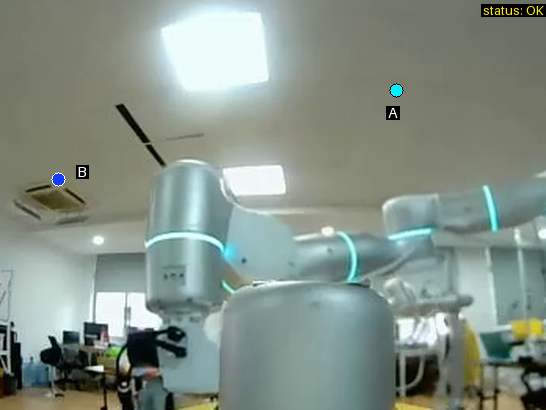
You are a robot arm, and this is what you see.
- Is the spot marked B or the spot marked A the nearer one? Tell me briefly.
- The spot marked A, I think.
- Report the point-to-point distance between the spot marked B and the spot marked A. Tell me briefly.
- 3.50 meters or so.
